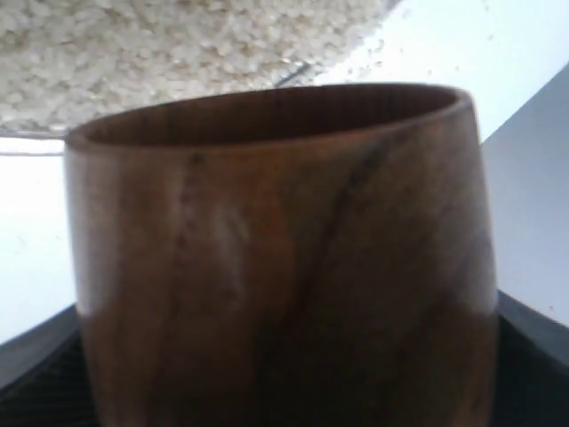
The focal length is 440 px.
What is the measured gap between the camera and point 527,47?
309 millimetres

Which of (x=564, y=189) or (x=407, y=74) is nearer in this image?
(x=407, y=74)

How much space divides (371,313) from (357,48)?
7.15 inches

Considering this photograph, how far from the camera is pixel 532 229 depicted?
54.9cm

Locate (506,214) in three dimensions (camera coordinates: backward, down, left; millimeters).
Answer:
(-563, 25, -284)

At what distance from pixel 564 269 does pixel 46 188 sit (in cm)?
56.3

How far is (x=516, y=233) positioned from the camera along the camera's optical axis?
0.56 m

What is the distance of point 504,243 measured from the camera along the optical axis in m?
0.56

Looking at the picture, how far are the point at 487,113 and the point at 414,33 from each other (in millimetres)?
159

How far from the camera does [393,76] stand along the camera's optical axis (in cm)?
25.5

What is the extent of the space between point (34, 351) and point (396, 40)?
216mm

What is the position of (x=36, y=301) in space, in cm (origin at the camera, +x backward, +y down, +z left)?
(-25.3, 6.0, 14.1)

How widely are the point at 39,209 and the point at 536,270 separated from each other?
0.55m

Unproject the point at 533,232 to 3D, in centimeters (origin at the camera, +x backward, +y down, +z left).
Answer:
(-54.9, 4.6, -31.1)

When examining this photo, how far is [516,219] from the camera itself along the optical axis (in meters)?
0.56

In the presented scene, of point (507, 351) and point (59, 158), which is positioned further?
point (59, 158)

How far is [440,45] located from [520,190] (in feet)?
1.21

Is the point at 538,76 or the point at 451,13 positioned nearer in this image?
the point at 451,13

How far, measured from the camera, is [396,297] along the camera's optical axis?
65 mm

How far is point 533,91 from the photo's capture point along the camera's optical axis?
37.4cm

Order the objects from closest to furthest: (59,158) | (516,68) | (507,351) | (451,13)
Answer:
(507,351) → (59,158) → (451,13) → (516,68)

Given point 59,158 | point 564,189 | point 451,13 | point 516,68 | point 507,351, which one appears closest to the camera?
point 507,351

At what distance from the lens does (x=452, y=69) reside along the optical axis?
0.928 ft
